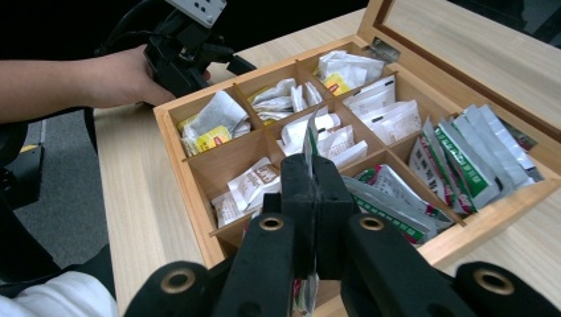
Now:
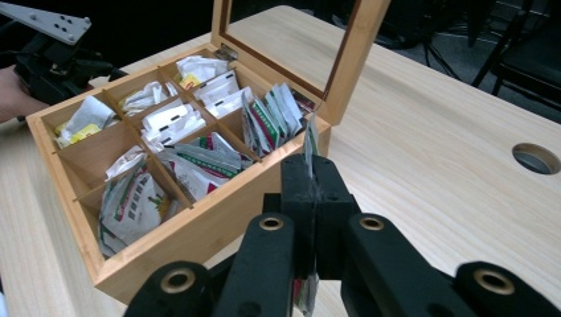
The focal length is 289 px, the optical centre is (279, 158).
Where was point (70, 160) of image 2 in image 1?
[198, 169]
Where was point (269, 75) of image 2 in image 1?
[451, 89]
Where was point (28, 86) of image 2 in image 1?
[155, 70]
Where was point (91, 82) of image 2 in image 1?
[209, 68]
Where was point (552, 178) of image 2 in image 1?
out of view
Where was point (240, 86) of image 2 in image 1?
[397, 96]
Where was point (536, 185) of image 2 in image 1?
out of view
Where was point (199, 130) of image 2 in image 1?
[360, 156]
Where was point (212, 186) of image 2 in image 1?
hidden
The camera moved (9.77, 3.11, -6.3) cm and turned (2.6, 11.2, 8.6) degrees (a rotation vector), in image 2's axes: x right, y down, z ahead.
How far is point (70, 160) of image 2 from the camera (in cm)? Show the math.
Same point in image 1: (198, 169)
Lens distortion: small
With the camera's turn undone = (198, 169) rotated by (-2.6, -11.2, -8.6) degrees = (136, 201)
Disparity in x = 136 - 70 = 66 px
Pixels from centre = 136 - 279 = -143 px
Depth = (focal length * move right - pixels from centre * move ahead) / disparity = (289 * 9.77 - (-143) * (-6.3)) / 66 = (2823.53 - 900.9) / 66 = 1922.63 / 66 = 29.1 cm
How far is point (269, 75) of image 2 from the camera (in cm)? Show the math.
Same point in image 1: (451, 89)
Lens distortion: small
With the camera's turn undone = (451, 89) rotated by (-2.6, -11.2, -8.6) degrees = (371, 89)
Disparity in x = 371 - 269 = 102 px
Pixels from centre = 371 - 279 = 92 px
Depth = (focal length * move right - pixels from centre * move ahead) / disparity = (289 * 9.77 - 92 * (-6.3)) / 102 = (2823.53 - (-579.6)) / 102 = 3403.13 / 102 = 33.4 cm
